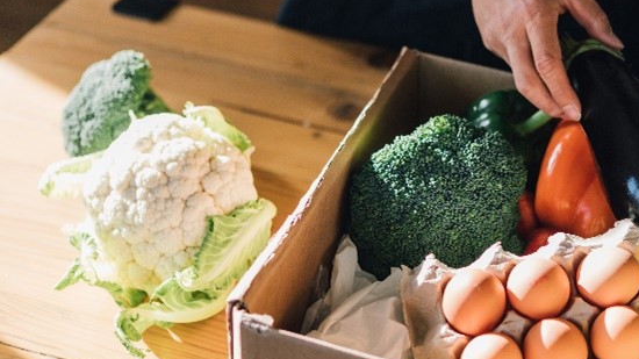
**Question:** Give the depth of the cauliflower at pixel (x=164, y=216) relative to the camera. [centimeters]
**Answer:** 91.1

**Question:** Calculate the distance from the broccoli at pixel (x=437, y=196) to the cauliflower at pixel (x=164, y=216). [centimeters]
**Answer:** 18.5

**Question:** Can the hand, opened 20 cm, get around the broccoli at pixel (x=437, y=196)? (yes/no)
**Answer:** yes

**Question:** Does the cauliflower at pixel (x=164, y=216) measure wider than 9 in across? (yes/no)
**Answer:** no

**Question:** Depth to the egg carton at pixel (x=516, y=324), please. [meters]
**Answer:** 0.847

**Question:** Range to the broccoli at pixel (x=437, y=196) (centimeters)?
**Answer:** 93.1

